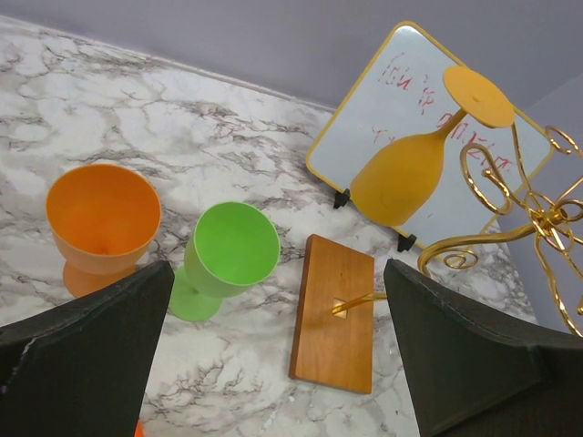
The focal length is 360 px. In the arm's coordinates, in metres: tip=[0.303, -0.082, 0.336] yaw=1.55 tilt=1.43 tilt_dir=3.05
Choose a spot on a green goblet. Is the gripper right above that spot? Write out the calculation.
Green goblet: pixel (231, 254)
Going straight down, the gripper lands at: (153, 372)
Offset right in the image ≈ 0.045 m
Offset up in the image ≈ 0.109 m
Image right, in the arm's axes = (cos(yaw), sin(yaw)) = (cos(1.55), sin(1.55)) = (0.021, 1.000)
Image up, in the arm's axes = (-sin(yaw), cos(yaw)) = (-1.000, 0.021)
Move = offset right × image right + offset up × image up = 0.045 × (0.021, 1.000) + 0.109 × (-1.000, 0.021) = (-0.108, 0.047) m
Target = tip + move = (0.303, -0.082) + (-0.108, 0.047) = (0.195, -0.035) m
Distance to move = √((-0.108)² + 0.047²) = 0.118 m
Lined up (within 0.02 m)? 0.118 ≥ 0.02, so no
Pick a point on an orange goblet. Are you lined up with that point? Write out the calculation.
Orange goblet: pixel (104, 209)
Going straight down, the gripper lands at: (153, 372)
Offset right in the image ≈ -0.086 m
Offset up in the image ≈ 0.122 m
Image right, in the arm's axes = (cos(yaw), sin(yaw)) = (cos(1.55), sin(1.55)) = (0.021, 1.000)
Image up, in the arm's axes = (-sin(yaw), cos(yaw)) = (-1.000, 0.021)
Move = offset right × image right + offset up × image up = -0.086 × (0.021, 1.000) + 0.122 × (-1.000, 0.021) = (-0.124, -0.083) m
Target = tip + move = (0.303, -0.082) + (-0.124, -0.083) = (0.179, -0.165) m
Distance to move = √((-0.124)² + (-0.083)²) = 0.149 m
Lined up (within 0.02 m)? 0.149 ≥ 0.02, so no
